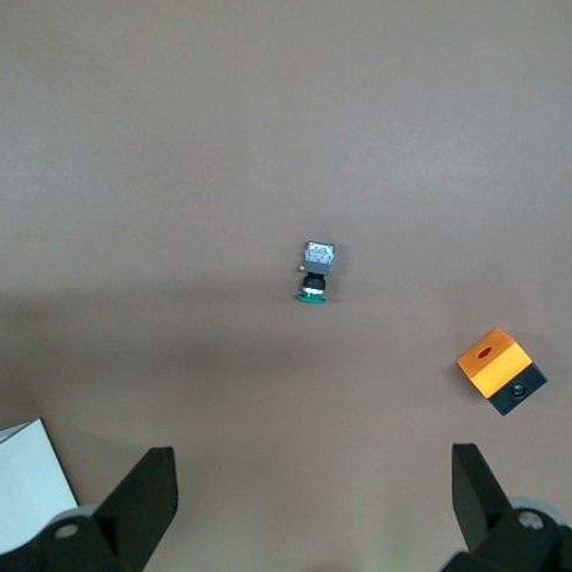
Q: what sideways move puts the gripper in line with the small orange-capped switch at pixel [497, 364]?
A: Compared with the fingertips, the small orange-capped switch at pixel [497, 364] sits off to the side by 19.8 cm right.
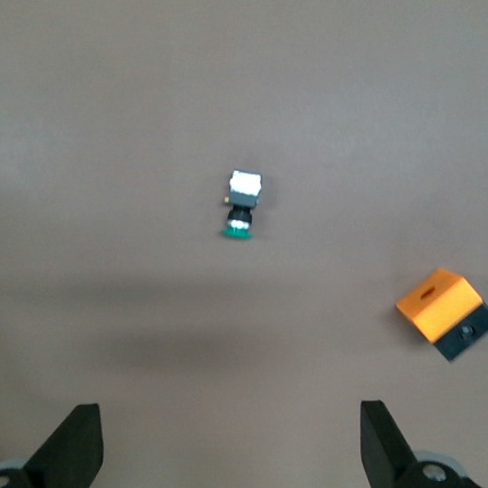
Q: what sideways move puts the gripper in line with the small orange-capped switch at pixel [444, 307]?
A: Compared with the fingertips, the small orange-capped switch at pixel [444, 307] sits off to the side by 21.2 cm right.
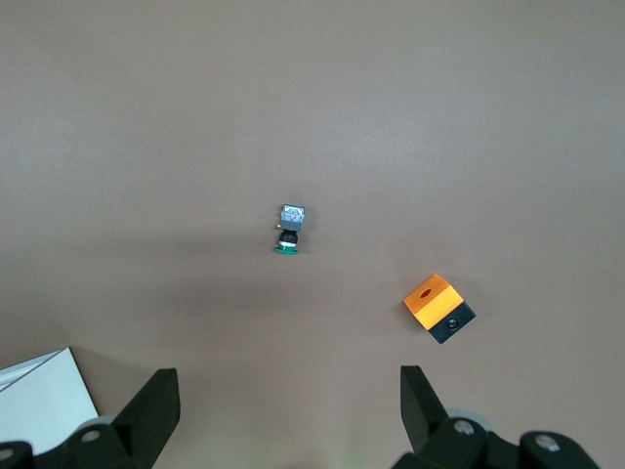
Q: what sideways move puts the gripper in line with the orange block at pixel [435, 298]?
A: Compared with the fingertips, the orange block at pixel [435, 298] sits off to the side by 19.5 cm right.
